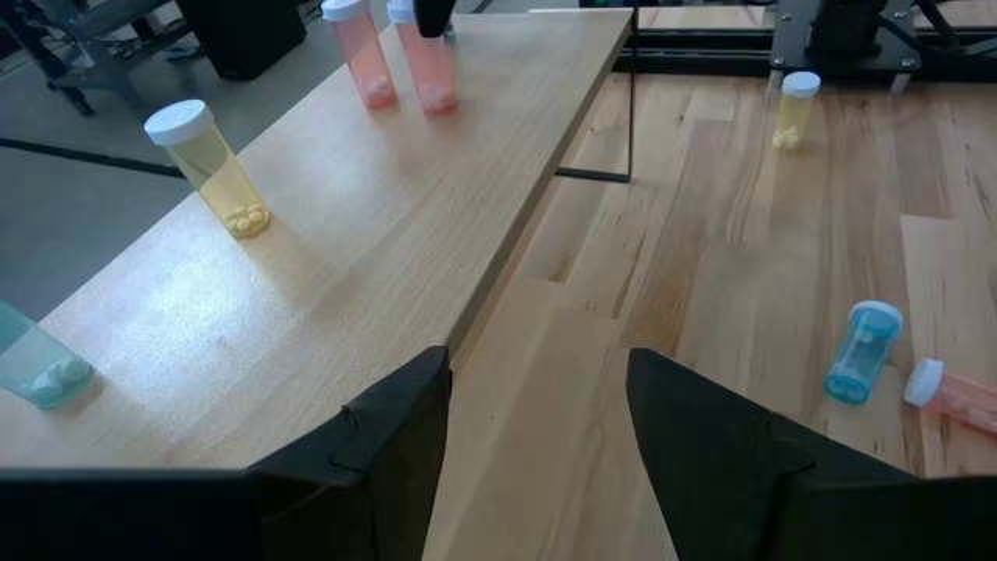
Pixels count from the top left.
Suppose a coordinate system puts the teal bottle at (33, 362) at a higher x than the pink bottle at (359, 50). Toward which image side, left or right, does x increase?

left

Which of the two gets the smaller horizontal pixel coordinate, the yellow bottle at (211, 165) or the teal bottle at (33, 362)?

the teal bottle

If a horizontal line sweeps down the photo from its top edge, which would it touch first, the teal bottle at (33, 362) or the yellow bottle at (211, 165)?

the yellow bottle

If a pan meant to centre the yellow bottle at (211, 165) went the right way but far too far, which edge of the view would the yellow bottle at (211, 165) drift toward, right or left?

right

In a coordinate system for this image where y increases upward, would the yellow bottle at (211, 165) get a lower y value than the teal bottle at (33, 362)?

no

